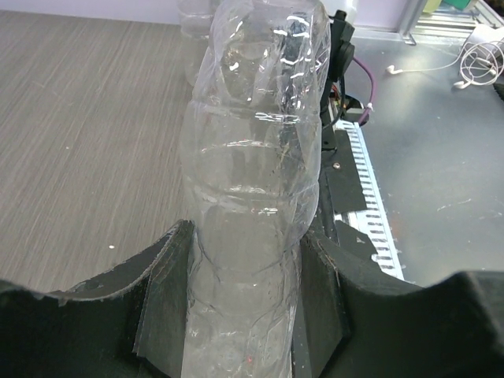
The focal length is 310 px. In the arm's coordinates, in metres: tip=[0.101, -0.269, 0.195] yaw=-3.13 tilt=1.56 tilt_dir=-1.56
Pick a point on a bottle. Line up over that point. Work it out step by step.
Bottle: pixel (250, 142)
Going straight down, the gripper lands at: (245, 228)
Error right in the image ≈ 0.000 m
Error up in the image ≈ -0.006 m, after correcting for the viewing angle (in raw pixels, the point is above the landing spot)
Image right, in the arm's axes = (cos(yaw), sin(yaw)) = (cos(-3.13), sin(-3.13)) = (-1.000, -0.012)
Image up, in the arm's axes = (-sin(yaw), cos(yaw)) = (0.012, -1.000)
Move = error right × image right + error up × image up = 0.000 × (-1.000, -0.012) + (-0.006) × (0.012, -1.000) = (0.000, 0.006) m
Goal = tip + move = (0.101, -0.269) + (0.000, 0.006) = (0.101, -0.263) m
Length of the move = √(0.000² + 0.006²) = 0.006 m
Lined up to begin with (within 0.02 m)? 0.006 < 0.02, so yes
